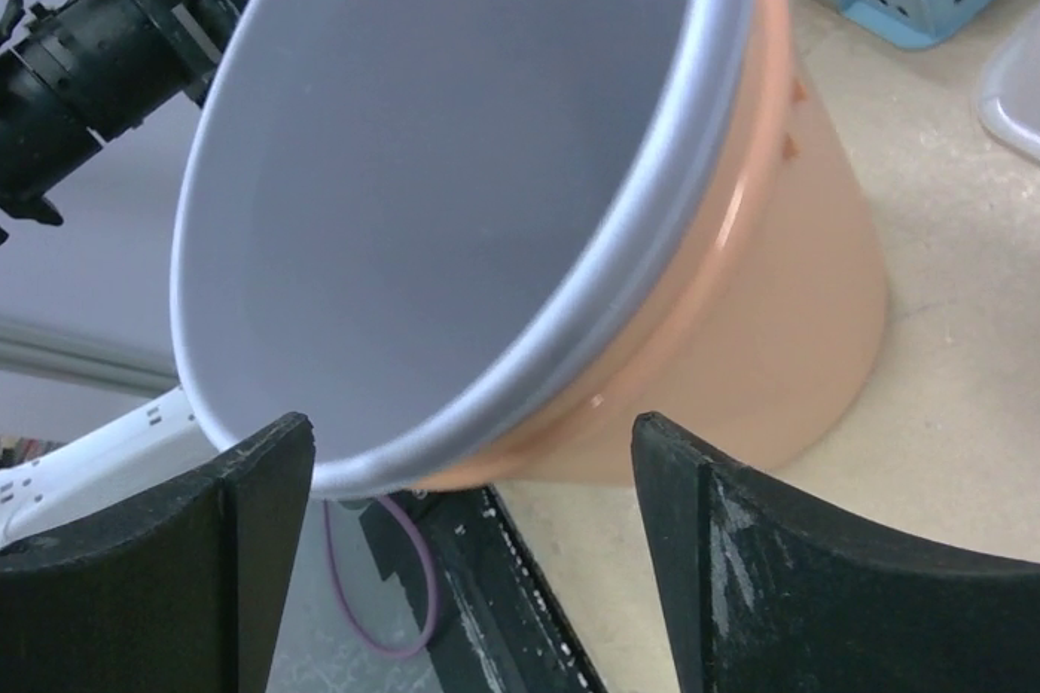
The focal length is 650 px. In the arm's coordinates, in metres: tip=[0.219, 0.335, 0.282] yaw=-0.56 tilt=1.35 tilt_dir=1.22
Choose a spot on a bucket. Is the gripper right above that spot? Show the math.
Bucket: at (622, 235)
Where the gripper would land: (486, 427)
Offset right in the picture ≈ 0.043 m
Offset up in the picture ≈ 0.032 m
Picture right, in the arm's axes = (cos(yaw), sin(yaw)) = (cos(-0.56), sin(-0.56)) = (0.847, -0.531)
Picture up, in the arm's axes = (-sin(yaw), cos(yaw)) = (0.531, 0.847)
Move = offset right × picture right + offset up × picture up = 0.043 × (0.847, -0.531) + 0.032 × (0.531, 0.847) = (0.053, 0.004) m
Target = tip + move = (0.219, 0.335) + (0.053, 0.004) = (0.272, 0.339) m
Length of the move = √(0.053² + 0.004²) = 0.053 m
Lined up (within 0.02 m)? 0.053 ≥ 0.02, so no
